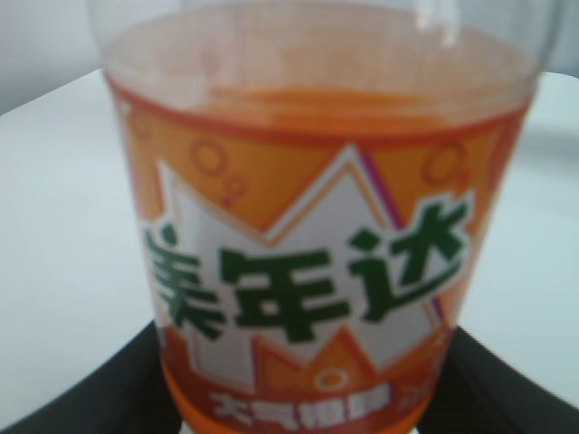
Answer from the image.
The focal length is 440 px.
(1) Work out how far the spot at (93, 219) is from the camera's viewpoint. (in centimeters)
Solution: It's 26.5 cm away.
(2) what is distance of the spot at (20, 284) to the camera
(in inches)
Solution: Looks like 8.8 in.
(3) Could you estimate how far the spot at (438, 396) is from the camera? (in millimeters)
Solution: It's roughly 95 mm from the lens.
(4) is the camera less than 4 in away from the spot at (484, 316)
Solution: No.
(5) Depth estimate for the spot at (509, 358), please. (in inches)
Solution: Its depth is about 7.5 in.
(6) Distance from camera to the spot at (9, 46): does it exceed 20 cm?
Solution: Yes.
